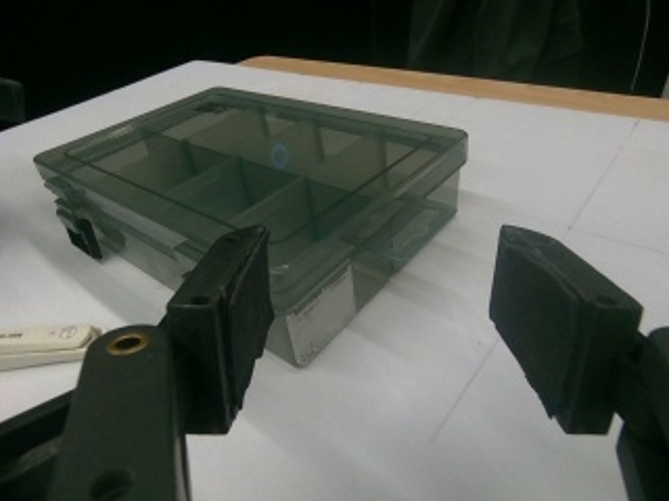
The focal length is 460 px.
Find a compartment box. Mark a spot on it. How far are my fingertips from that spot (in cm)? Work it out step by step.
Where the fingertips would meet: pixel (382, 276), depth: about 11.2 cm
Compartment box: pixel (237, 159), depth: about 23.6 cm
Forward = object depth - fingertip depth = 23.6 - 11.2 = 12.4 cm
Right of the fingertips: about -6.5 cm
Down from the fingertips: about -5.4 cm
Total distance = sqrt(forward^2 + right^2 + down^2) = sqrt(12.4^2 + (-6.5)^2 + (-5.4)^2) = 15.0 cm
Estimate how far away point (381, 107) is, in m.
0.383
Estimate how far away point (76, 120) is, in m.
0.442
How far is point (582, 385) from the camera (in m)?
0.074
